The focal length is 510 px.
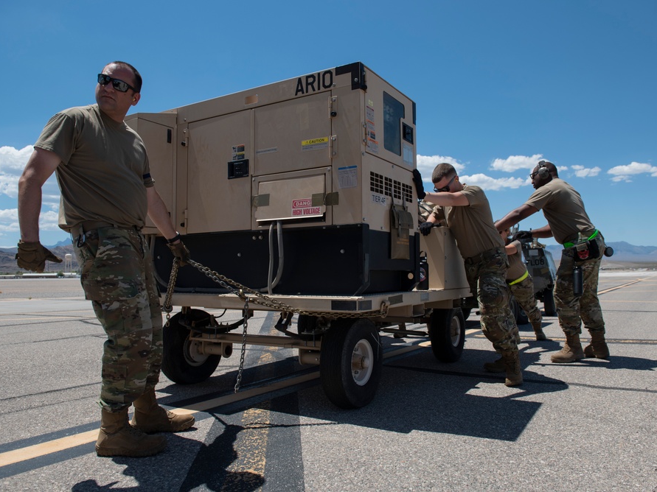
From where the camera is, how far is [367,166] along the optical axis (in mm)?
3986

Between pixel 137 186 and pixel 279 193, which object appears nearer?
pixel 137 186

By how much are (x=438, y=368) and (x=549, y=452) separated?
2541mm

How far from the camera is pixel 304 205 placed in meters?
4.13

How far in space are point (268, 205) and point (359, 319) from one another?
49.1 inches

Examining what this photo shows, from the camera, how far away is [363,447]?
2.99 m

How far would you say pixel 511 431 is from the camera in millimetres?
3262

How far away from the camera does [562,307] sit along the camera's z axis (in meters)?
5.77

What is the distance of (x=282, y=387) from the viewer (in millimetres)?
4555

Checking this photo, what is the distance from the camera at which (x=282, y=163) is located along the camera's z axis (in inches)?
170

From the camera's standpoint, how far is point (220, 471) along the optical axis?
2687 millimetres

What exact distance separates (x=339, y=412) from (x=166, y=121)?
3.04 meters

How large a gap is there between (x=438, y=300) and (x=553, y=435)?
2.03 metres

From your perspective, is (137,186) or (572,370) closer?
(137,186)

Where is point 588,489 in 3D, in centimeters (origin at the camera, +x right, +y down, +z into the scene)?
(125, 118, 242)

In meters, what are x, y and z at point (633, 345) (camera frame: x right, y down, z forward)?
(4.01, 1.32, 6.58)

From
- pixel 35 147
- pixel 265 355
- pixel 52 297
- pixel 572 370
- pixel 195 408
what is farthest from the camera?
pixel 52 297

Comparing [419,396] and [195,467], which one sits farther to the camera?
[419,396]

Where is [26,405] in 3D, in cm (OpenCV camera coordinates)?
(-235, 124, 401)

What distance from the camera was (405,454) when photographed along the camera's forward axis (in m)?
2.87

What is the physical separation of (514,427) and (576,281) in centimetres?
282

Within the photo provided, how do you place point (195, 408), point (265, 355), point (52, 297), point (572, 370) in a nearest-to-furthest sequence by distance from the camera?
1. point (195, 408)
2. point (572, 370)
3. point (265, 355)
4. point (52, 297)

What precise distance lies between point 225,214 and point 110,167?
1639mm
